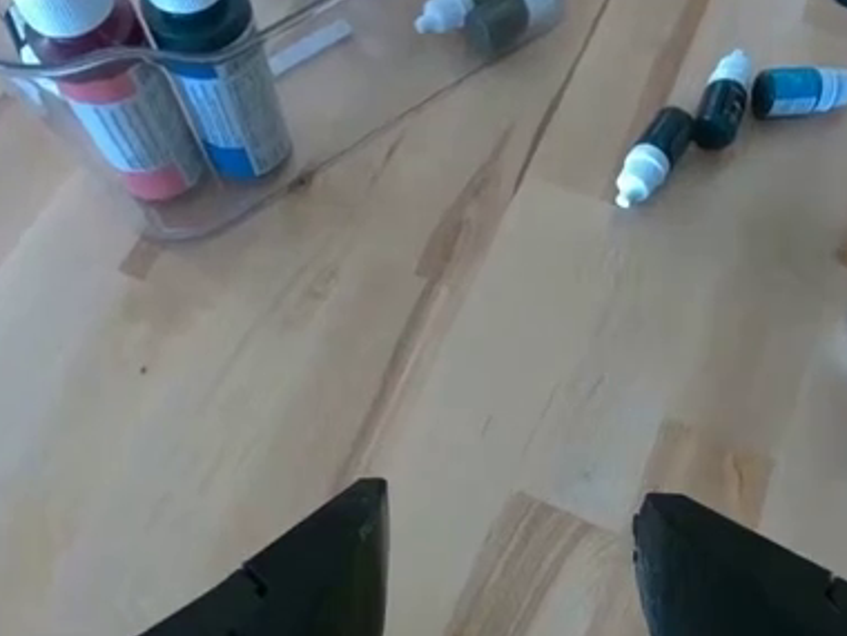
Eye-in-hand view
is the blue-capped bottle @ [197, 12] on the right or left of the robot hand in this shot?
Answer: left
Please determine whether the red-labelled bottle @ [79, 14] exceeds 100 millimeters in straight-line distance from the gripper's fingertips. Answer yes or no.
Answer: Yes.
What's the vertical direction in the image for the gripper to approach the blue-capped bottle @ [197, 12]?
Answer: up
